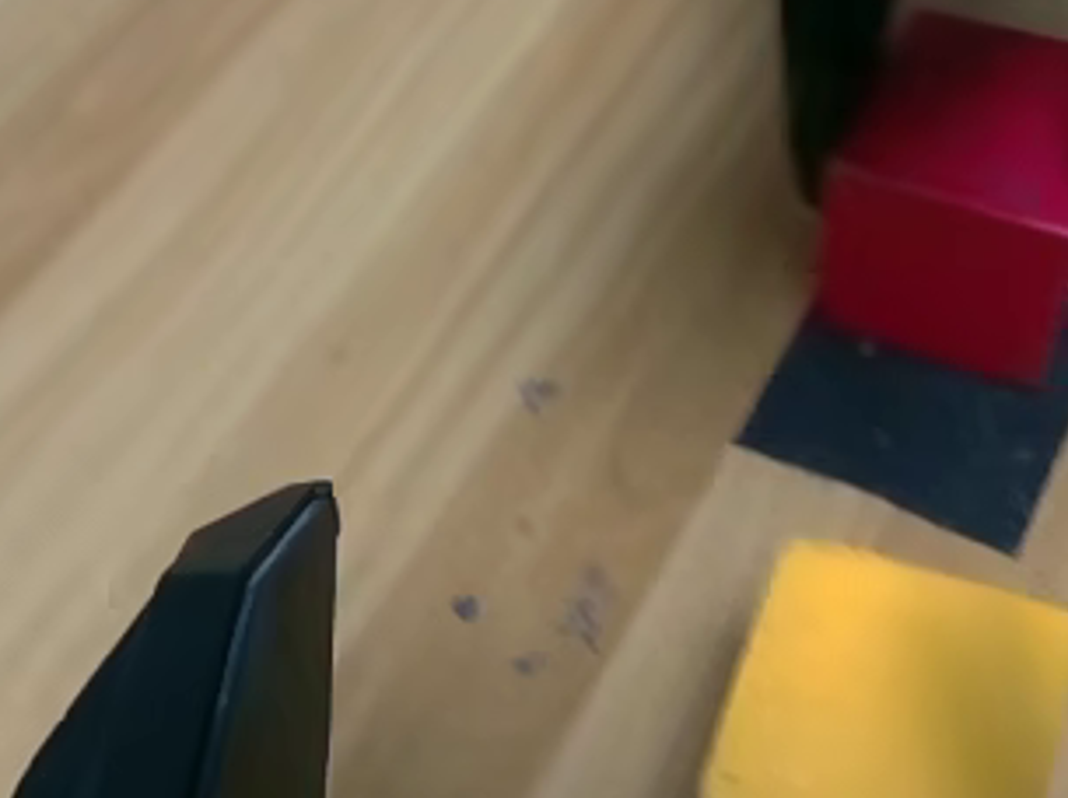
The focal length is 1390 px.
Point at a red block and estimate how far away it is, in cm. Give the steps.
Position in the image: (957, 194)
Opposite edges: (911, 349), (1021, 31)
Apparent span = √((1021 − 911)² + (349 − 31)²) = 336 px
True span ≈ 5.3 cm
Depth = focal length × true span / apparent span = 1390 × 5.3 / 336 = 21.9 cm
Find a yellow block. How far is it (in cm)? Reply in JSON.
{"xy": [880, 764], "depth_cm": 16.2}
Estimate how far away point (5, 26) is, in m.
0.305
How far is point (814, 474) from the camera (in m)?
0.227
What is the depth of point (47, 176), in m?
0.280
